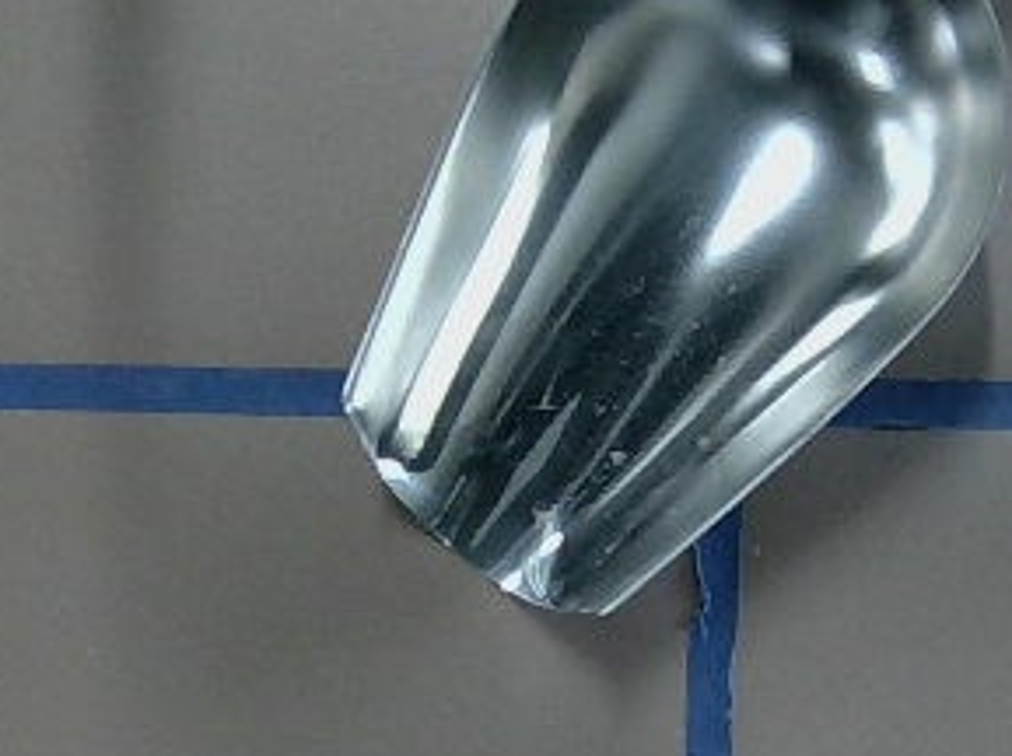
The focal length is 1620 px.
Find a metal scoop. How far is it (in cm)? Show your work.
Location: (684, 215)
Endpoints: (491, 49), (968, 269)
Size in the image = sqrt((968 - 491)^2 + (269 - 49)^2) = 525 px
Physical size: about 9.7 cm
Depth = focal length * physical size / size in the image = 1620 * 9.7 / 525 = 29.9 cm
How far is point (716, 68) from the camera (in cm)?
30.4
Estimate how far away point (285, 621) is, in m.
0.34
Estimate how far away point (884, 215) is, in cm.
30.2
